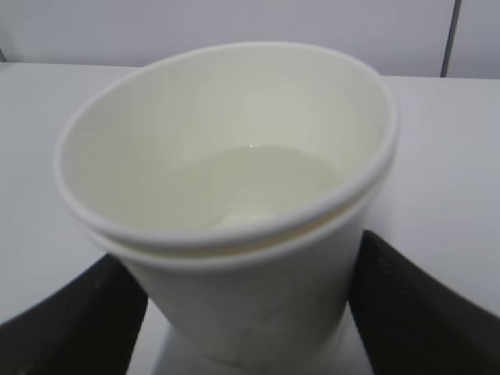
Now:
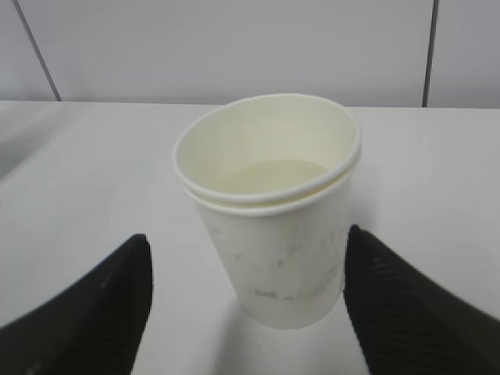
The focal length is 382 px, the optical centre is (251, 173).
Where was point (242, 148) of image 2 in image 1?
[201, 128]
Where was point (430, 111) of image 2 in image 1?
[454, 83]
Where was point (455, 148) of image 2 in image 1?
[487, 130]
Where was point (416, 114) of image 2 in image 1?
[437, 86]
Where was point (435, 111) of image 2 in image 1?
[461, 83]
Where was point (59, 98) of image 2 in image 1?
[5, 58]
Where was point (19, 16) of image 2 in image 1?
out of view
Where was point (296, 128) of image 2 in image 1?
[283, 98]
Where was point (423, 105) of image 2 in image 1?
[443, 74]
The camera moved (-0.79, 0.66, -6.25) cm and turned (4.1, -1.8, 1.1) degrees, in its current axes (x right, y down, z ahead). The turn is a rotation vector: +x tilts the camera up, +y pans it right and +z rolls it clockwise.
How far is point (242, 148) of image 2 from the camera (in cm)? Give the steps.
Same point in image 1: (201, 128)
Lens distortion: small
Corrected for the turn = (201, 128) rotated by (-4.1, 1.8, -1.1) degrees = (213, 156)
Disparity in x = 213 - 242 = -29 px
Pixels from centre = 213 - 251 = -38 px
Depth = (focal length * move right - pixels from centre * move ahead) / disparity = (382 * (-0.79) - (-38) * (-6.25)) / (-29) = (-301.78 - 237.5) / (-29) = -539.28 / (-29) = 18.6 cm
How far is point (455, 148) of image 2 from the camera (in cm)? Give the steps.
Same point in image 1: (487, 130)
Lens distortion: small
Corrected for the turn = (487, 130) rotated by (-4.1, 1.8, -1.1) degrees = (502, 152)
Disparity in x = 502 - 455 = 47 px
Pixels from centre = 502 - 251 = 251 px
Depth = (focal length * move right - pixels from centre * move ahead) / disparity = (382 * (-0.79) - 251 * (-6.25)) / 47 = (-301.78 - (-1568.75)) / 47 = 1266.97 / 47 = 27.0 cm
